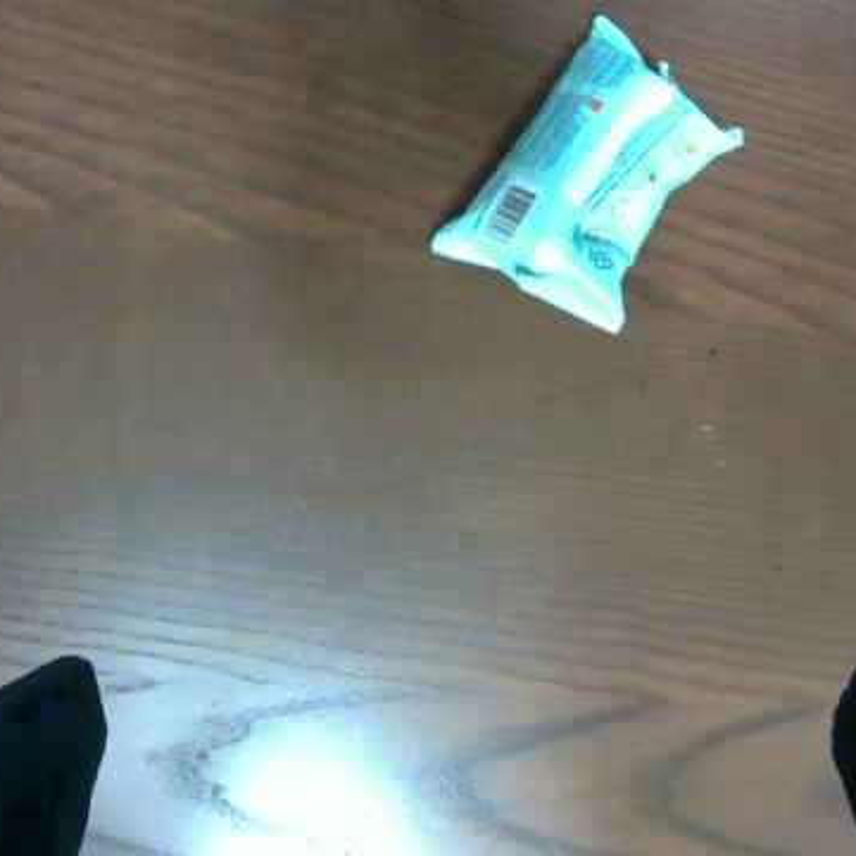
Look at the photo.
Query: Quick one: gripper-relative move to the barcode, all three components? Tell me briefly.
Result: 0.022 meters to the right, 0.020 meters up and 0.246 meters forward to reach the barcode.
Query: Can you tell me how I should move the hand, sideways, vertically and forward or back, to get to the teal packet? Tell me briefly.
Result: Should be 0.064 meters to the right, 0.039 meters up and 0.268 meters forward.
